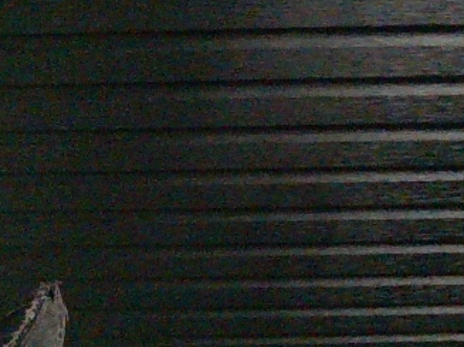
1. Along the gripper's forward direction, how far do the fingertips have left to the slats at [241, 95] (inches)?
About 6.2 inches
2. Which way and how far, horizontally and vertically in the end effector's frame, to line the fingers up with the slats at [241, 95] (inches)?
Left by 0.3 inches, down by 1.3 inches
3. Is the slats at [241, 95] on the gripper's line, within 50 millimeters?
Yes
